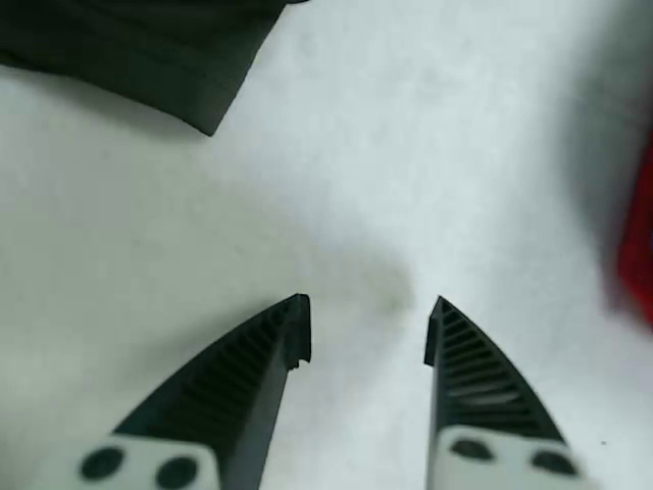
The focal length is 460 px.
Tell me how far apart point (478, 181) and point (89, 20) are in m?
0.112

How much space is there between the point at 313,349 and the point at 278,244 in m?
0.031

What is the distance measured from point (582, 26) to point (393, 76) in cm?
6.0

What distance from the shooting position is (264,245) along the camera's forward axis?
4.97 inches

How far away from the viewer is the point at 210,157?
123mm

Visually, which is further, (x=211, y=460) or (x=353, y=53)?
(x=353, y=53)

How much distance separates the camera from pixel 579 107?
0.137 m

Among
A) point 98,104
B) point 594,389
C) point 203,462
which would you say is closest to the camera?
point 203,462

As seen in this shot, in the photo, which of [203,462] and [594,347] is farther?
[594,347]

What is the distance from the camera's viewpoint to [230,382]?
3.73 inches

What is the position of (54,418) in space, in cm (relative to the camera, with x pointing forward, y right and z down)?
(12.1, -7.4, 4.5)

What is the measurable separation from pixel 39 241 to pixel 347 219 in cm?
8.0

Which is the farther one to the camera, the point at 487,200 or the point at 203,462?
the point at 487,200

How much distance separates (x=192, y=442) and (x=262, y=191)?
0.067 metres

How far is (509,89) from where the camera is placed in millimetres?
134

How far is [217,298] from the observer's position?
0.125 metres

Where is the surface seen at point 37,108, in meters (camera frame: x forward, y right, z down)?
(0.116, -0.075, -0.035)

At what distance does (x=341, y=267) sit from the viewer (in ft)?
0.425

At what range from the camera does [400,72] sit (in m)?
0.129

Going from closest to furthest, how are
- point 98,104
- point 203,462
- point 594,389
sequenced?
1. point 203,462
2. point 98,104
3. point 594,389

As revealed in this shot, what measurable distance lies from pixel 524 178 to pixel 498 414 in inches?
3.02

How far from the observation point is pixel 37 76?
11.6 cm

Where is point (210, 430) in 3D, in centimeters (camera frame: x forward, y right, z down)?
(8.4, -2.3, 3.3)
